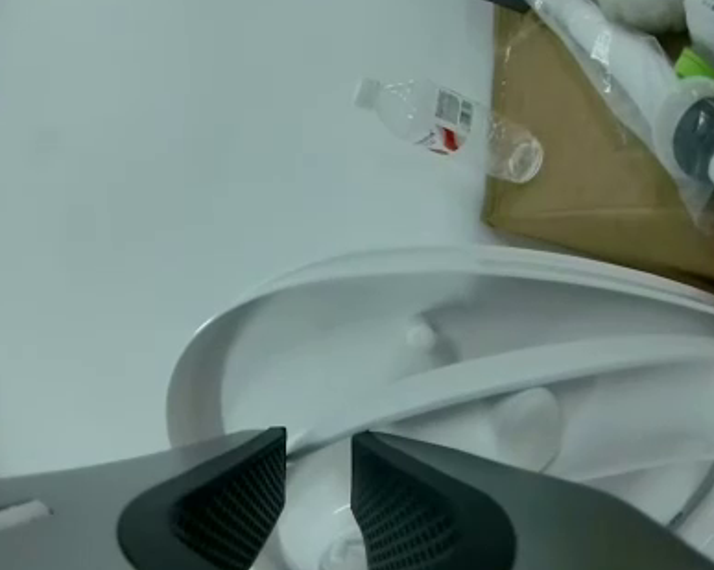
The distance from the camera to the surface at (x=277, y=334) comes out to 16.7 centimeters.
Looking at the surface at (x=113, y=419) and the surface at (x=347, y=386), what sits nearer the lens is the surface at (x=347, y=386).
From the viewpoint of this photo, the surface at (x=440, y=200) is 38.3 centimeters away.
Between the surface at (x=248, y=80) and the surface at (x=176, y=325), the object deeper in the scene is the surface at (x=176, y=325).
